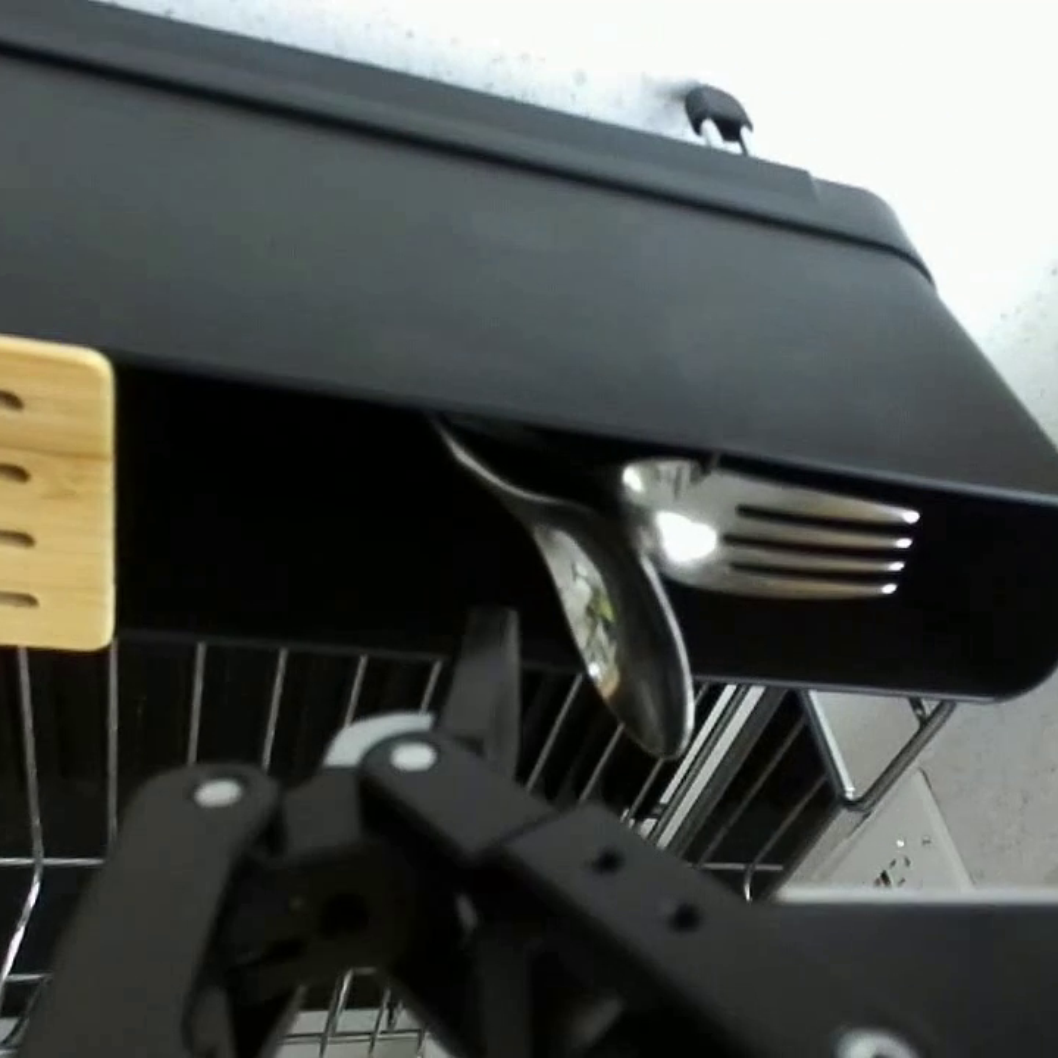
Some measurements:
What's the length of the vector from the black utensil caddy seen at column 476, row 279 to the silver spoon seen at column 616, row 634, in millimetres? 72 millimetres.
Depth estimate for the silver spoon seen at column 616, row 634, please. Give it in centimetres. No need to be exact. 21 centimetres.
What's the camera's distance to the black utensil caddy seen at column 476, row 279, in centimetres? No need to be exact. 20 centimetres.
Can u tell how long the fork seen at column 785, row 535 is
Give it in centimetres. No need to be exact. 5 centimetres.
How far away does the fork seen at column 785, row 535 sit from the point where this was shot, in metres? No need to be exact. 0.20 metres.
